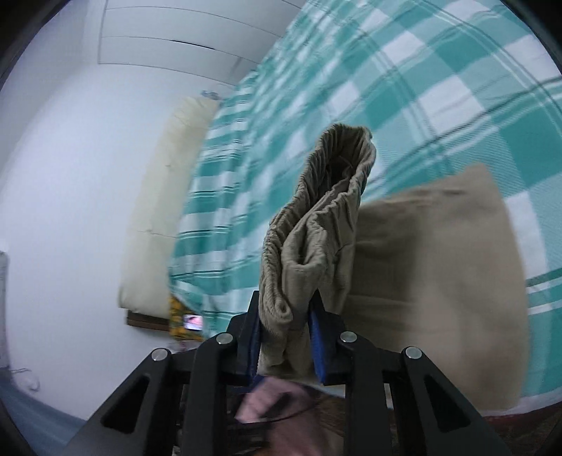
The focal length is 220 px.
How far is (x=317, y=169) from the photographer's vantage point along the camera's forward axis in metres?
0.123

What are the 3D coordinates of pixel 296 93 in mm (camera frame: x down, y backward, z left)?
(-449, -544, -39)

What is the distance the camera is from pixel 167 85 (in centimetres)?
150.8

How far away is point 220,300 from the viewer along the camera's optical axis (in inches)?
30.95

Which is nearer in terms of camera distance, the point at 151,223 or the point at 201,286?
the point at 201,286

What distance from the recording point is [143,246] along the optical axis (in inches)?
37.92

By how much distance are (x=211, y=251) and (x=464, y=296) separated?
829 mm

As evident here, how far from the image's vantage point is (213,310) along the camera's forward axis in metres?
0.779

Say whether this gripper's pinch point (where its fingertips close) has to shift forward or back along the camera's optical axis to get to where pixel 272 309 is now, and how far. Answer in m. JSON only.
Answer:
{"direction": "back", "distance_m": 0.033}

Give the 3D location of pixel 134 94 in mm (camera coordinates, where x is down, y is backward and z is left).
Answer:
(-1381, -1311, 1413)

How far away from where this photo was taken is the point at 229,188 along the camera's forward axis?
874 mm

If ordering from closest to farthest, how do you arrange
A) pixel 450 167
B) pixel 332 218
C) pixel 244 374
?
1. pixel 244 374
2. pixel 332 218
3. pixel 450 167

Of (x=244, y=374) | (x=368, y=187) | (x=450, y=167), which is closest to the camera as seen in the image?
(x=244, y=374)

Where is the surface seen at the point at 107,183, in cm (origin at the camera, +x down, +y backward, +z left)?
(-40.2, -110.4, 124.4)

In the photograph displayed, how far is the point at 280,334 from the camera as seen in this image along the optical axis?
0.316ft

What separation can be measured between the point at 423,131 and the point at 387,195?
0.317 feet

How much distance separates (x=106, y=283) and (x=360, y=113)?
148.6 cm

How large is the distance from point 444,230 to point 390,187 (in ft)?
0.312

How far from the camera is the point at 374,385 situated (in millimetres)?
50

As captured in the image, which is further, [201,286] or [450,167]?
[201,286]

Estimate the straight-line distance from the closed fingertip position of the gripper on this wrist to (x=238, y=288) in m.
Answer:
0.551

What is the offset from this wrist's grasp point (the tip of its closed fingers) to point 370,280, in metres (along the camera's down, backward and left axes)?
(0.006, -0.093, -0.093)

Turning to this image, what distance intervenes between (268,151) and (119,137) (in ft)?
4.869

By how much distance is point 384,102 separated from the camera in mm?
251

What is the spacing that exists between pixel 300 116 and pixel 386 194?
369 millimetres

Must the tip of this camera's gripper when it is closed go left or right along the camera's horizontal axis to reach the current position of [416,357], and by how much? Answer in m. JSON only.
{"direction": "right", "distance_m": 0.047}

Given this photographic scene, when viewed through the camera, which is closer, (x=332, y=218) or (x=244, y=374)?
(x=244, y=374)
